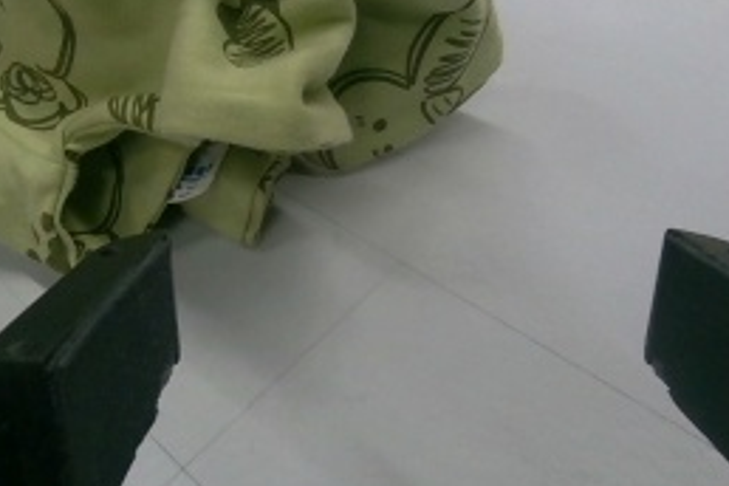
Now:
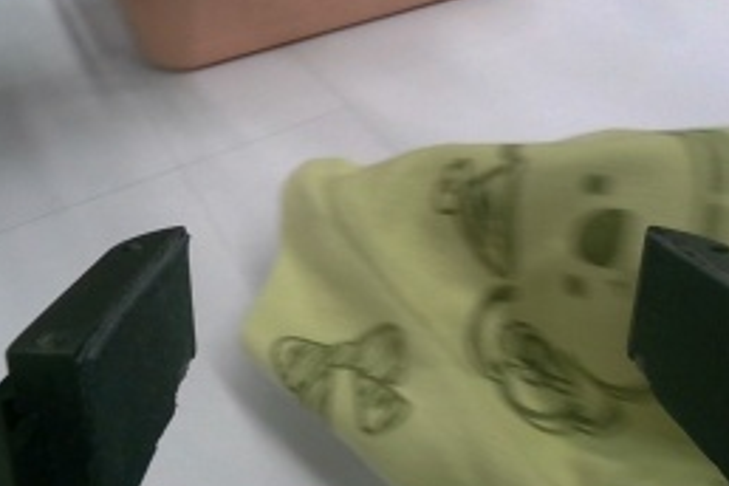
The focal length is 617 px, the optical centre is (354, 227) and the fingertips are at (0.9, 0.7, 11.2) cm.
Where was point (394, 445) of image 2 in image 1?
out of view
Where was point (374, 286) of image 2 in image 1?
out of view
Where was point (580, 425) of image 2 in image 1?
[64, 116]
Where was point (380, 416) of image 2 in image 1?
out of view
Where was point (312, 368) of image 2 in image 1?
out of view
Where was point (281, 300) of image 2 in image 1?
out of view
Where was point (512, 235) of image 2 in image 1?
out of view
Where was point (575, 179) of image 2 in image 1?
out of view
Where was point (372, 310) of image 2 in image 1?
out of view
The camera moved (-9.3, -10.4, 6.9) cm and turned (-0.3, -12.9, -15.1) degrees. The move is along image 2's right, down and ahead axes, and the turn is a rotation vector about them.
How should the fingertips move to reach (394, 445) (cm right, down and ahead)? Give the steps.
Match in image 1: out of view, so can't triangulate
Depth by eye ≈ 16.0 cm
Right of the camera = (x - centre x) · depth / focal length = (394 - 354) · 16.0 / 617 = 1.0 cm
Down from the camera = (y - centre y) · depth / focal length = (445 - 227) · 16.0 / 617 = 5.7 cm
From the fingertips = (right, down, depth) - fingertips = (1.0, 5.7, 16.0) - (0.9, 0.7, 11.2) = (0.1, 5.0, 4.8) cm
If I closed now, would that point be between the fingertips? no
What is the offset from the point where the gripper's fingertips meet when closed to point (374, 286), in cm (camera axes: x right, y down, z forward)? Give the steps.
Match in image 1: out of view, so can't triangulate
Depth by eye ≈ 17.7 cm
Right of the camera = (x - centre x) · depth / focal length = (374 - 354) · 17.7 / 617 = 0.6 cm
Down from the camera = (y - centre y) · depth / focal length = (286 - 227) · 17.7 / 617 = 1.7 cm
From the fingertips = (right, down, depth) - fingertips = (0.6, 1.7, 17.7) - (0.9, 0.7, 11.2) = (-0.3, 1.0, 6.5) cm
If I closed now, would that point be between the fingertips? no
